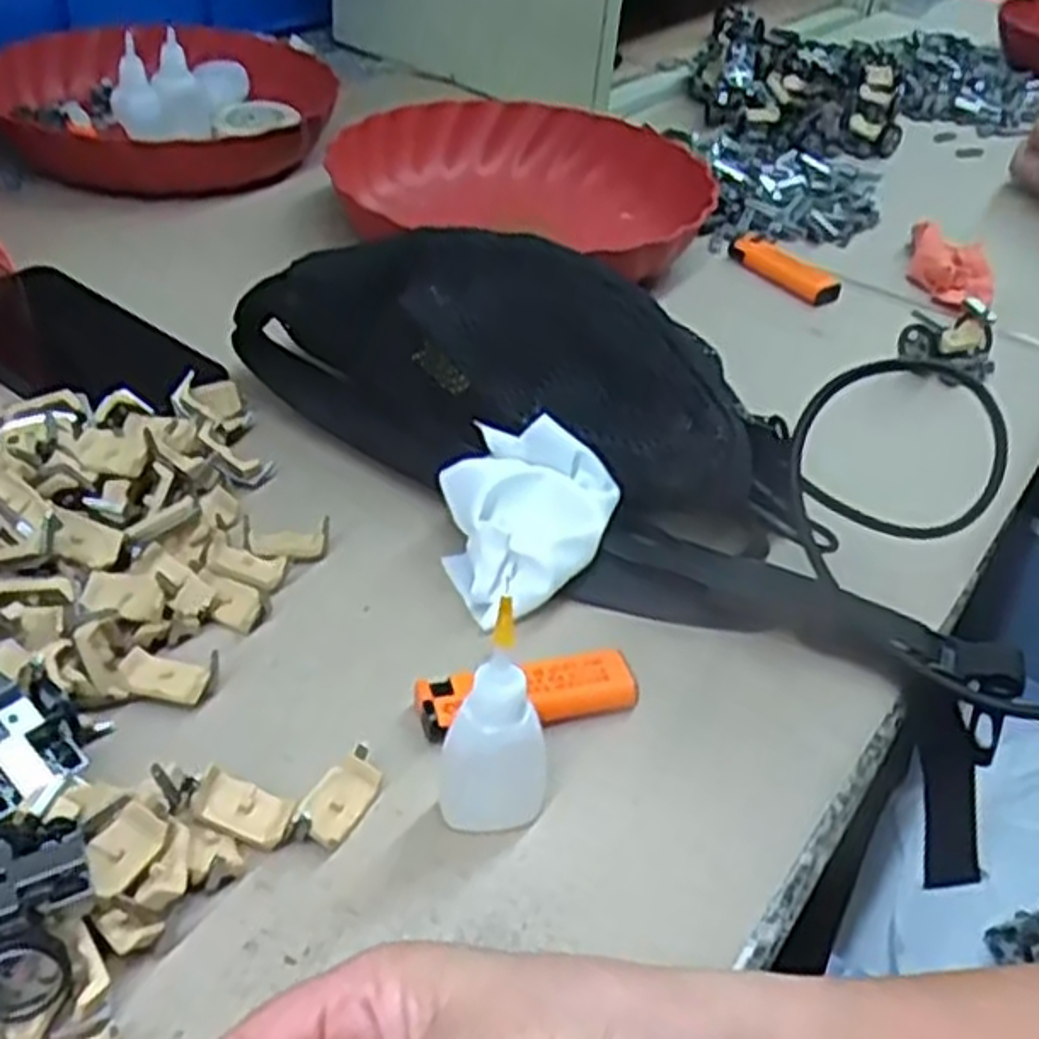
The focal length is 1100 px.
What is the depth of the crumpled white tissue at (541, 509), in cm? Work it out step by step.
Edges: (485, 425), (485, 632)
Physical span ≈ 8.8 cm
Span in pixels = 632 − 425 = 207 px
Depth = focal length × physical span / span in pixels = 1100 × 8.8 / 207 = 46.8 cm
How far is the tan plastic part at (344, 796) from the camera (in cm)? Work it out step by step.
Edges: (371, 762), (309, 837)
Physical span ≈ 3.3 cm
Span in pixels = √((371 − 309)² + (837 − 762)²) = 97 px
Depth = focal length × physical span / span in pixels = 1100 × 3.3 / 97 = 37.4 cm
